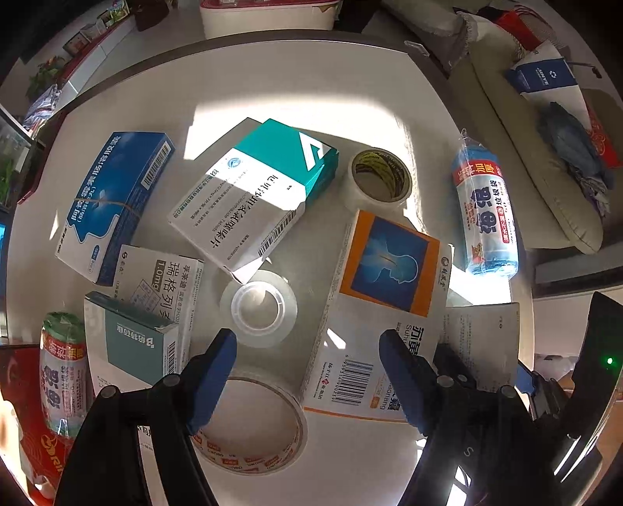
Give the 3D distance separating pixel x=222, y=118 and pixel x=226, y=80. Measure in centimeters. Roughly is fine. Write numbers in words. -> seven centimetres
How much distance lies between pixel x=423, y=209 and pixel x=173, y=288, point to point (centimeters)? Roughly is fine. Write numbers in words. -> twenty-one centimetres
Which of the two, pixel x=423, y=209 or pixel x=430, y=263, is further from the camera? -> pixel x=423, y=209
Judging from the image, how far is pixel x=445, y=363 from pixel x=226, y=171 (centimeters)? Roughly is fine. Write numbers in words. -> nineteen centimetres
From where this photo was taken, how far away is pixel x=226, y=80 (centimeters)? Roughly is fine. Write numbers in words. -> twenty centimetres
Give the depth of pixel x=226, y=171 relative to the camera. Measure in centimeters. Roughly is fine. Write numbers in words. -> fourteen centimetres
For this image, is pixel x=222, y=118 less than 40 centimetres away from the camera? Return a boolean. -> true
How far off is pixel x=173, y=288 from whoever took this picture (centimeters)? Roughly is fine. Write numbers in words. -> fourteen centimetres
